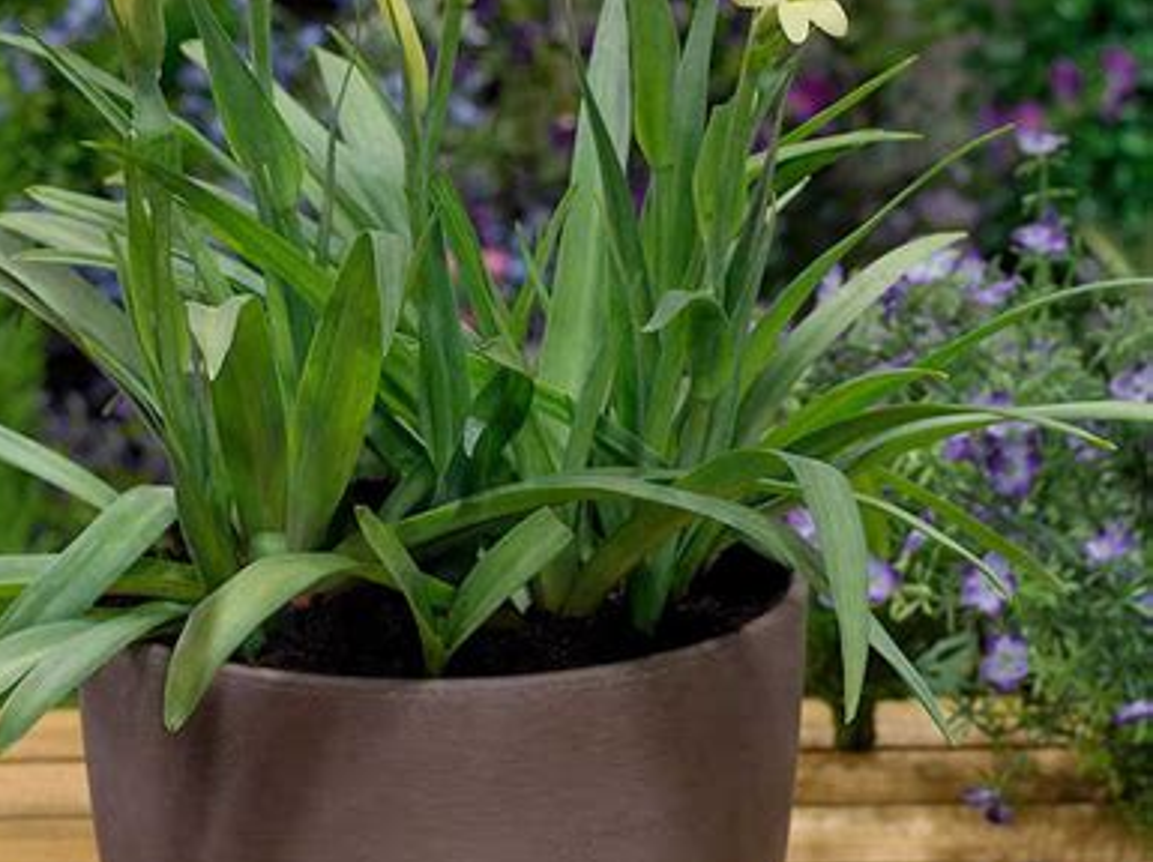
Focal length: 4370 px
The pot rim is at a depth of 1.5 metres.
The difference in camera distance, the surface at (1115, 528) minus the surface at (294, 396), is 0.4 metres.
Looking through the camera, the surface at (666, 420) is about 1.6 metres away.
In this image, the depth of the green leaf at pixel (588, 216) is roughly 1.7 metres.
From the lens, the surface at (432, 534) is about 1.6 metres away.
